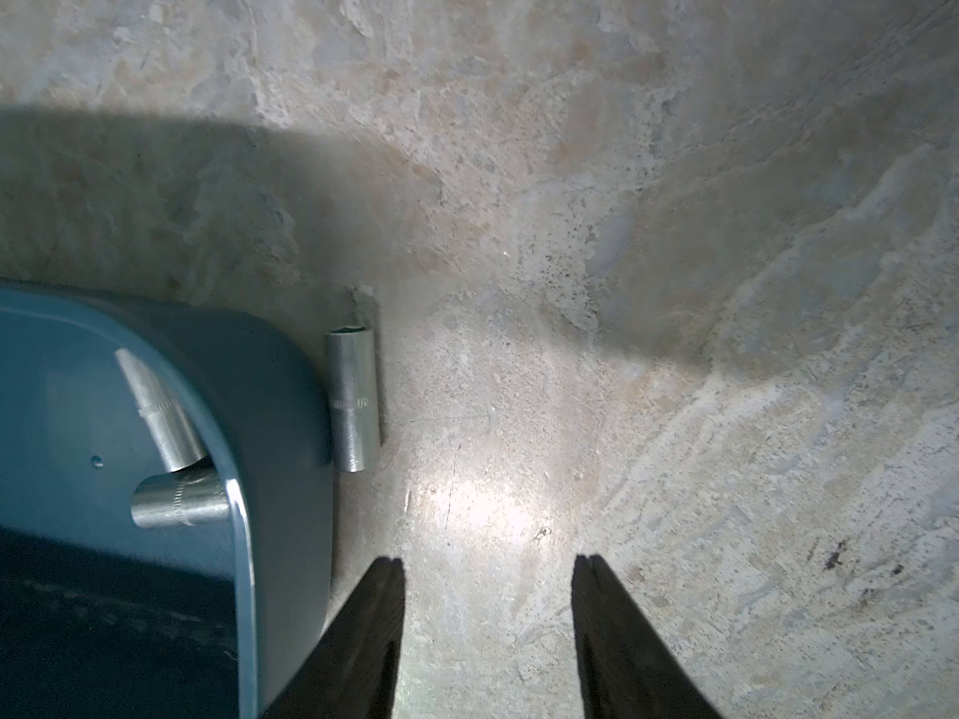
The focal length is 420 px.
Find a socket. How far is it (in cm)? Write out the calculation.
Position in the image: (352, 399)
Edges: (349, 327), (357, 472)
Apparent size = √((357 - 349)² + (472 - 327)²) = 145 px
Actual size ≈ 4.7 cm
Depth = focal length × actual size / apparent size = 420 × 4.7 / 145 = 13.6 cm
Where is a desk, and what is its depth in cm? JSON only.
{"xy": [652, 292], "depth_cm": 13.8}
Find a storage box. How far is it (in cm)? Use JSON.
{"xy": [286, 384], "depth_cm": 13.1}
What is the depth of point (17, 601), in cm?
19.2
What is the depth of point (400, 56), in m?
0.135
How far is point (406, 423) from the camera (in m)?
0.158
